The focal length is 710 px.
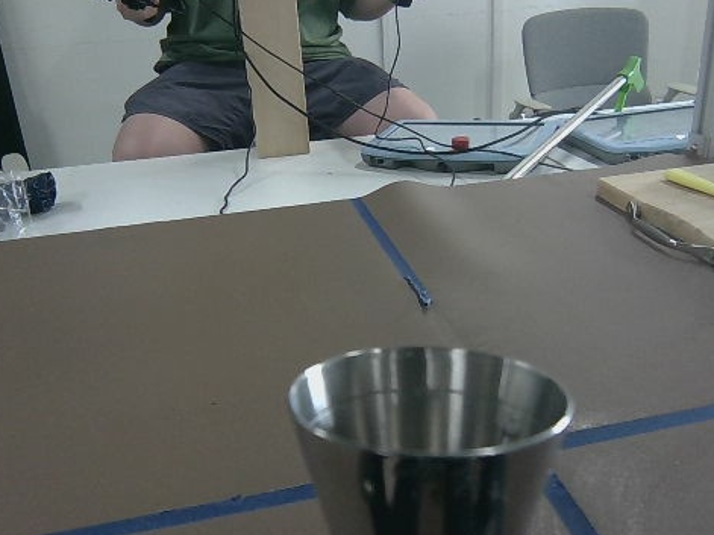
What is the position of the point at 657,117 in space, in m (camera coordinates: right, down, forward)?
(0.536, -0.268, 1.251)

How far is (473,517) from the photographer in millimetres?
161

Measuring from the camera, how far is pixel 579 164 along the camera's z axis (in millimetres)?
1095

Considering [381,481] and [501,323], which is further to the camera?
[501,323]

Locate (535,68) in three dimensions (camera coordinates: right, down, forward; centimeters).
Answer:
(59.4, -66.0, 233.4)

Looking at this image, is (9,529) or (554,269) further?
(554,269)

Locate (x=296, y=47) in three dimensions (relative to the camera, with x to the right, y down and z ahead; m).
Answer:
(-0.104, -0.378, 1.212)

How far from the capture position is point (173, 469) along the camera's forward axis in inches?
13.20

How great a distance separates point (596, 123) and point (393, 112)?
1.384ft

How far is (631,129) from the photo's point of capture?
1.18 metres

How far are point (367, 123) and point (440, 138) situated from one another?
0.33 meters

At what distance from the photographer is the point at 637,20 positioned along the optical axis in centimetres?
235.6

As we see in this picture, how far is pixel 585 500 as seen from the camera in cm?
29.7

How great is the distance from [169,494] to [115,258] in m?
0.31

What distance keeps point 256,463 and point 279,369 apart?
0.08 m

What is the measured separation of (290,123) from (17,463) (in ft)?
3.19

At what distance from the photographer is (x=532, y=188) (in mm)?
686

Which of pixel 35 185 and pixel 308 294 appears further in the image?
pixel 35 185

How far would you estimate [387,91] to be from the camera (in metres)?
1.50

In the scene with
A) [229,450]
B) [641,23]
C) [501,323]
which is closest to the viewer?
[229,450]

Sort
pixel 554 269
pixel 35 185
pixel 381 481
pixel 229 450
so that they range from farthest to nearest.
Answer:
pixel 35 185, pixel 554 269, pixel 229 450, pixel 381 481

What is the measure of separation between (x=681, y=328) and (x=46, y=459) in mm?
362

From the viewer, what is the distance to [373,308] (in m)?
0.47
